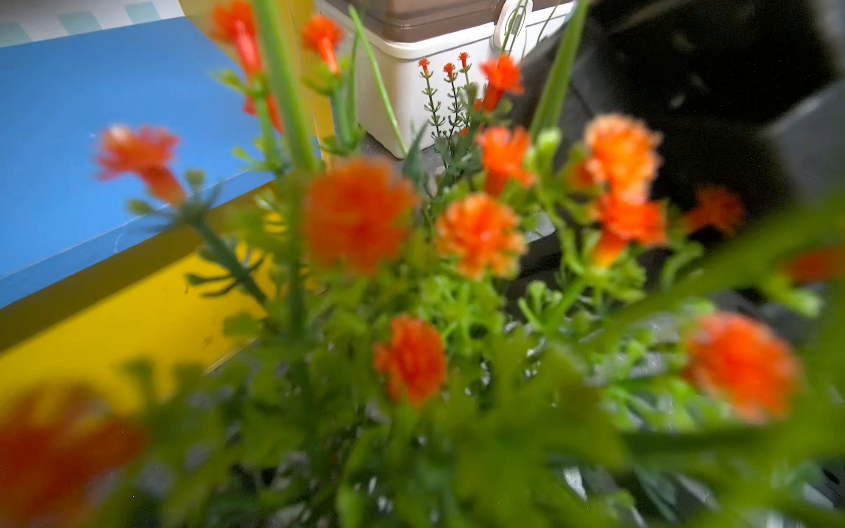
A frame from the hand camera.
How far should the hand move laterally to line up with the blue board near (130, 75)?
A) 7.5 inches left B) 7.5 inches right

A

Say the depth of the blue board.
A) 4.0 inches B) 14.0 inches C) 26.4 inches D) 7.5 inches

D

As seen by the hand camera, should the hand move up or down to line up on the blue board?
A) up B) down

A

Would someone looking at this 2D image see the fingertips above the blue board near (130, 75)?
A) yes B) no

B

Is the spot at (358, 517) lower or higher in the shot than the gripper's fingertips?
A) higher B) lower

B

